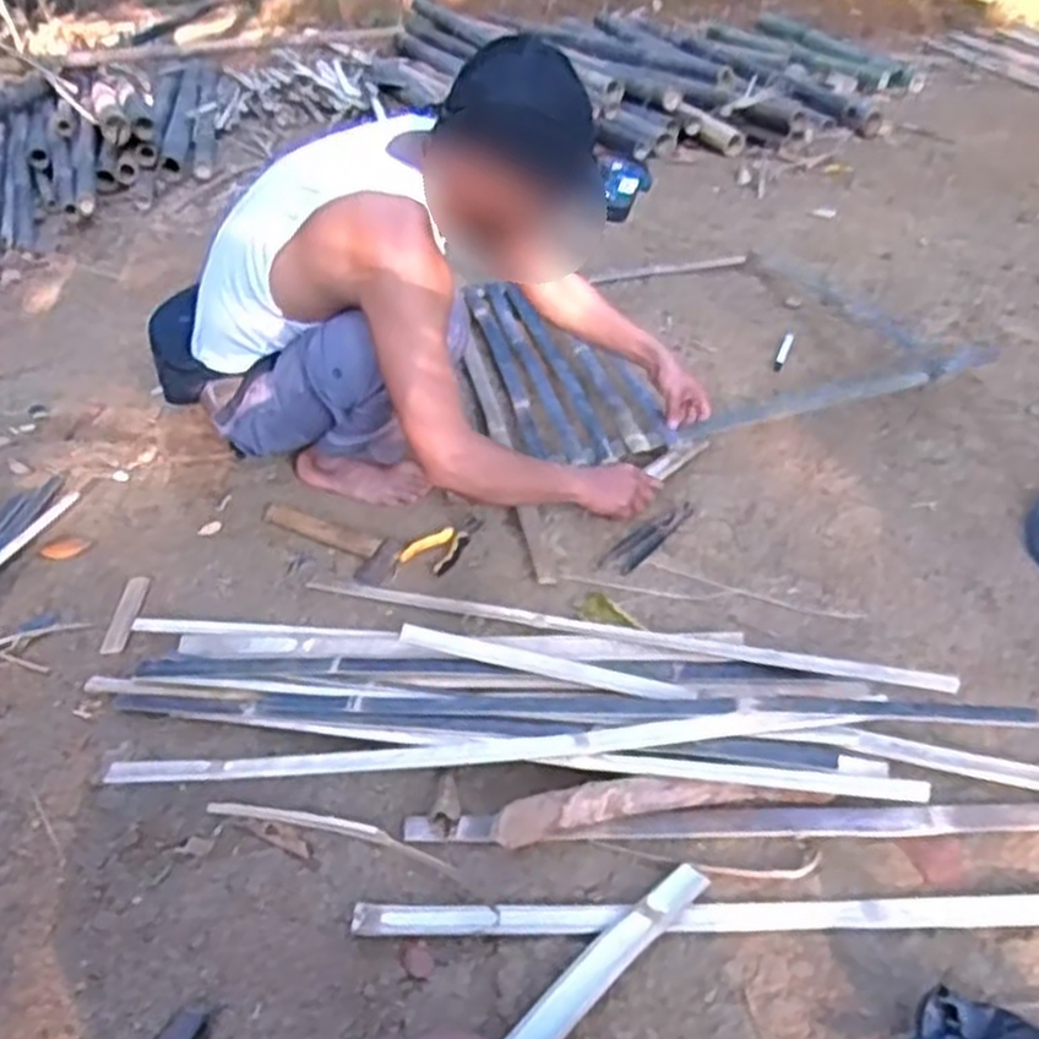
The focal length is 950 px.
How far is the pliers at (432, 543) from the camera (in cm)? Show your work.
Opposite edges: (395, 557), (481, 524)
Real span across the view ≈ 14.5 cm
Apparent span = √((481 - 395)² + (557 - 524)²) = 92 px
Depth = focal length × real span / apparent span = 950 × 14.5 / 92 = 149.7 cm
